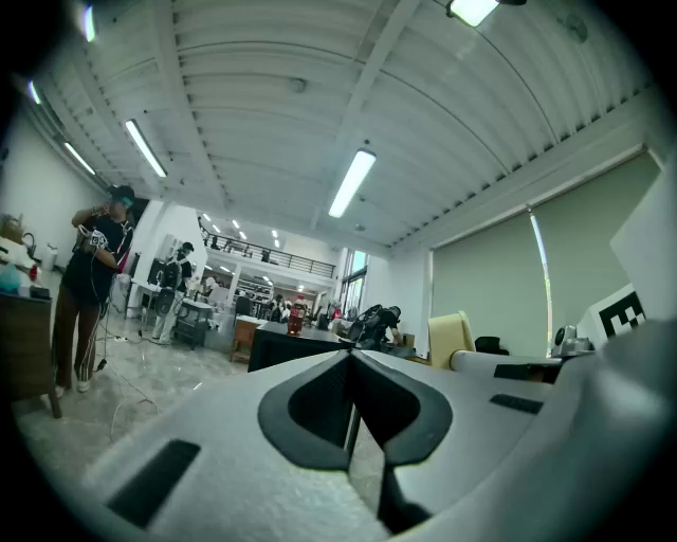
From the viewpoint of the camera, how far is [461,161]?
1305 mm

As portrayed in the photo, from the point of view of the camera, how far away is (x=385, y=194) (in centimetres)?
213.3

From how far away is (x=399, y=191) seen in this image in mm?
2010

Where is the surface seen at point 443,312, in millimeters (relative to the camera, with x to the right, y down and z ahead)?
(1633, 680, 2273)

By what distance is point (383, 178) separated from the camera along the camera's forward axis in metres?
1.859

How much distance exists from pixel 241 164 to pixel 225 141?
16.66 inches

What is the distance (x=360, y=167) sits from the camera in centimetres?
142.3

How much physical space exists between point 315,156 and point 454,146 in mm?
1538

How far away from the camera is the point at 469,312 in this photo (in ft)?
6.174

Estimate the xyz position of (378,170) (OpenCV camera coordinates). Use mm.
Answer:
(446, -1226, 1760)

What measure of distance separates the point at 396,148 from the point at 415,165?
12.49 inches

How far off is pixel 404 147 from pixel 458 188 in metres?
0.942

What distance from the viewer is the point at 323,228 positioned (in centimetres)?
328.7

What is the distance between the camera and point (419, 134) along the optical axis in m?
1.192
